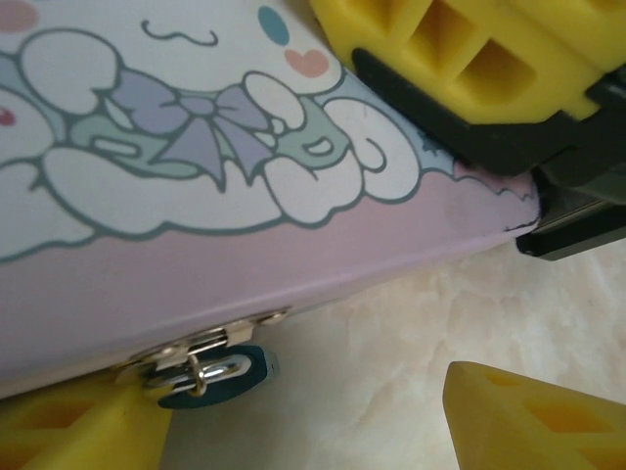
Q1. please estimate depth for the spot at (317, 413)
I need it in mm. Answer in a sentence.
A1. The picture puts the spot at (317, 413) at a depth of 123 mm.

Q2. Tell me the distance between the camera and the cartoon-printed tin at (196, 147). I need it in mm. Answer in a sentence.
A2. The estimated depth of the cartoon-printed tin at (196, 147) from the camera is 50 mm.

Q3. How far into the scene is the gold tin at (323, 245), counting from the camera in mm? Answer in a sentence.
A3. I'd need a view that shows the gold tin, and this one doesn't.

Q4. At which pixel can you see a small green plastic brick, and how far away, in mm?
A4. I can't answer that: there isn't a small green plastic brick in the photo.

Q5. What is the depth value of the spot at (80, 135) in mm? Answer in a sentence.
A5. The range from the camera to the spot at (80, 135) is 43 mm.

